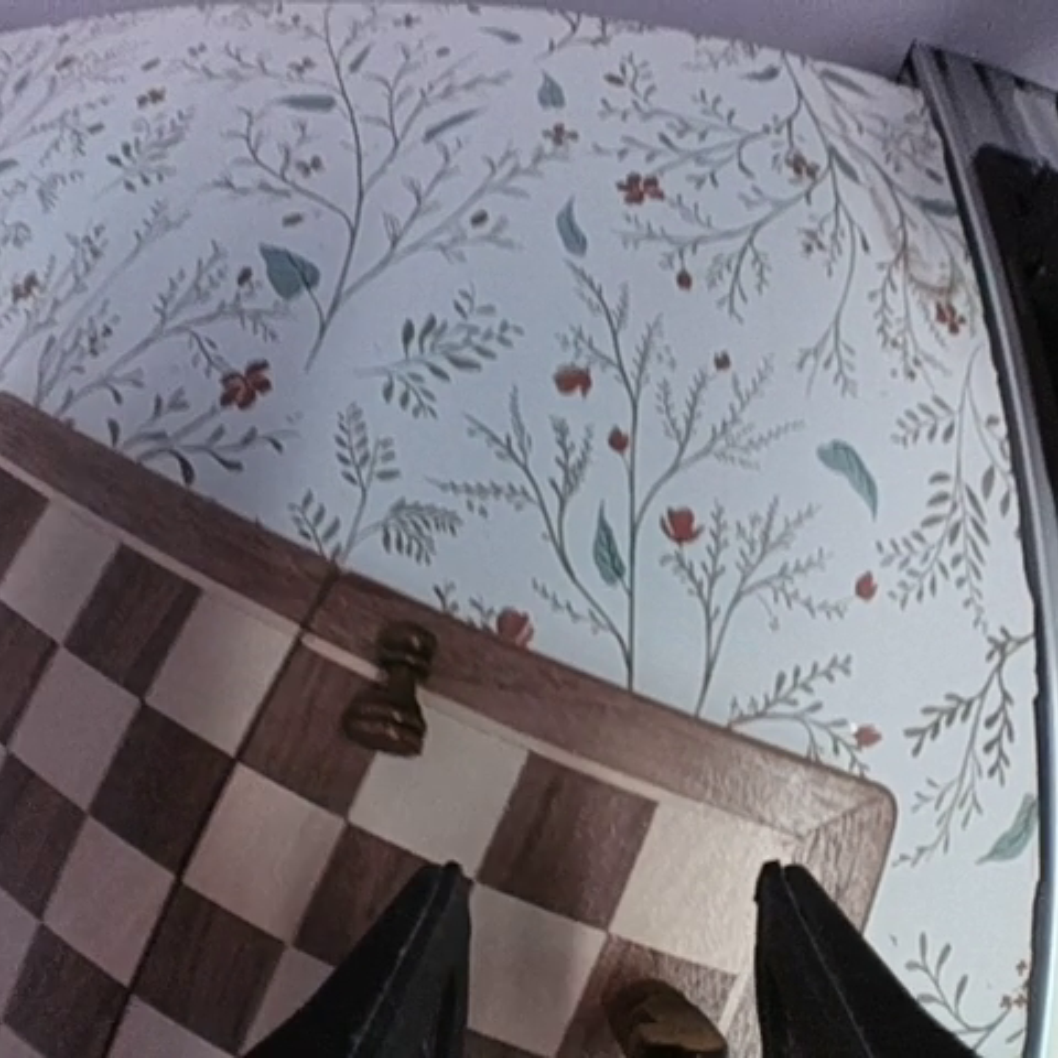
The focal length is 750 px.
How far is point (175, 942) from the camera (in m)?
0.12
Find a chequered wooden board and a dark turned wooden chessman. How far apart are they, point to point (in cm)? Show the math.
Chequered wooden board: at (155, 836), depth: about 13.5 cm
Dark turned wooden chessman: at (384, 721), depth: about 14.4 cm
Offset in the image plane: about 6.2 cm
Depth offset = 14.4 - 13.5 = 0.9 cm
Distance = sqrt(offset in the image plane^2 + depth offset^2) = sqrt(6.2^2 + 0.9^2) = 6.3 cm
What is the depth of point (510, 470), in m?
0.21
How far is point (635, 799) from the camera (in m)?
0.15
